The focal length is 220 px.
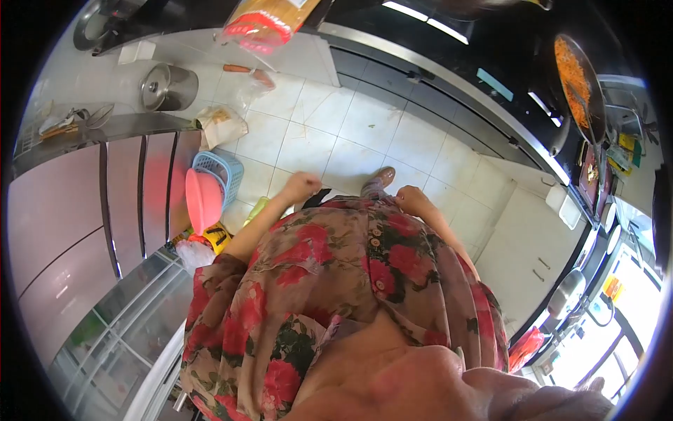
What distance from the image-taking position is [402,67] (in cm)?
45.2

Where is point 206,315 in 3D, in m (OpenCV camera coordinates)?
(-0.148, 0.107, 0.189)

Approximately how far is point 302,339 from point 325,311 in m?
0.05

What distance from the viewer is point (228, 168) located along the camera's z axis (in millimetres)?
1032

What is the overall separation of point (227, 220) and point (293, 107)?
2.899 ft

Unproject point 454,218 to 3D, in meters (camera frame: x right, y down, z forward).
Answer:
(0.738, -0.004, 1.251)

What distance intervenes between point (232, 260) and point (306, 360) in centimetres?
26.1

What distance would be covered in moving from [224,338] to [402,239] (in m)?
0.26

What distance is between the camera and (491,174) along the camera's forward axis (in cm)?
114.1

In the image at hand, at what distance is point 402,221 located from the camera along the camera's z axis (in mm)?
330

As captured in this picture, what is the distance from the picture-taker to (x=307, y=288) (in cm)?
21.9

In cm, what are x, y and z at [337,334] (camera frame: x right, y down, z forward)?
(-0.2, 11.4, 19.2)

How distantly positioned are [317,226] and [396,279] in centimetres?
12.6

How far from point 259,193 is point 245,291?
121.0 cm

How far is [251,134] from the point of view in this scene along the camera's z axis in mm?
1165

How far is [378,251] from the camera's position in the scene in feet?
0.91

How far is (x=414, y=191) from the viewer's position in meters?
0.50

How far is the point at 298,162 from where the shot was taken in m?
1.24
